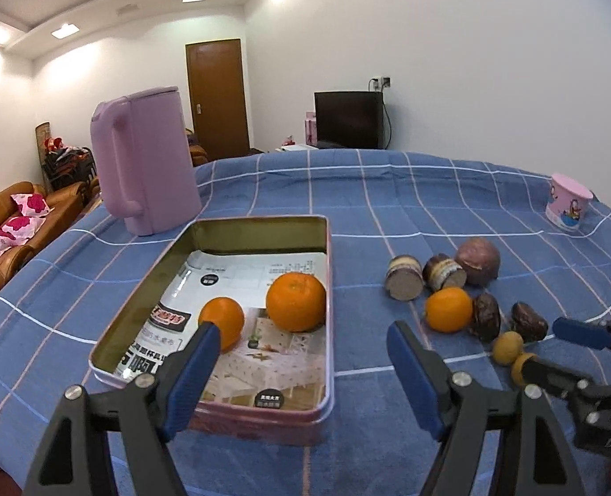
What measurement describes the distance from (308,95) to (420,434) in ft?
9.178

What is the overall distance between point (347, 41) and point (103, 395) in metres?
2.297

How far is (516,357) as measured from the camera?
140 millimetres

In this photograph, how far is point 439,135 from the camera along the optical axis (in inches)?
50.63

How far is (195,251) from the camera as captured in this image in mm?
289

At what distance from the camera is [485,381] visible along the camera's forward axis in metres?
0.143

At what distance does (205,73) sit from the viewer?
335.6 cm

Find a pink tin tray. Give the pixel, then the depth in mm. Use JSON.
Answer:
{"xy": [329, 262], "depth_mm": 198}

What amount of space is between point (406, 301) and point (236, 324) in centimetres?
14.4

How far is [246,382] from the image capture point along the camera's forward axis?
0.162m

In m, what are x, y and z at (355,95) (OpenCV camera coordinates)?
(0.334, -1.026, 1.594)

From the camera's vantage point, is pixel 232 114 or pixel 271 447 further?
pixel 232 114

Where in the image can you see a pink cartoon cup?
(568,201)

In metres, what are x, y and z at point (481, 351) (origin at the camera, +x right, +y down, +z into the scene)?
(0.137, 0.079, 0.166)

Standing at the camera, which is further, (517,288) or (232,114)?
(232,114)

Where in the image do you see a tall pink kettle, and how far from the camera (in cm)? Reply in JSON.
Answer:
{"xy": [147, 160], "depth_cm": 31.7}

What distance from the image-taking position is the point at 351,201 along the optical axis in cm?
41.2

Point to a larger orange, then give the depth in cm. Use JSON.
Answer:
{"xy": [296, 302], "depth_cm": 18.5}

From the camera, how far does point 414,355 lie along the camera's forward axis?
3.30 inches

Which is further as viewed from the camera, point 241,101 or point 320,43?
point 241,101

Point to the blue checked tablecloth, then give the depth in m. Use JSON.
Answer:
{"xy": [399, 191], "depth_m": 0.423}

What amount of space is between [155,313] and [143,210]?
0.669 feet
